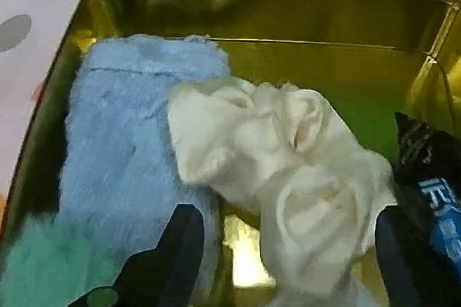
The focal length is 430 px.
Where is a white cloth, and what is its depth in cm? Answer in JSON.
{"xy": [278, 153], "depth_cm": 13.5}
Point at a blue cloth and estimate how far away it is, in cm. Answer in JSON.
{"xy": [119, 181], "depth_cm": 14.2}
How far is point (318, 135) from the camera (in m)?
0.15
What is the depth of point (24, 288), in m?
0.10
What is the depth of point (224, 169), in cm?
13.5
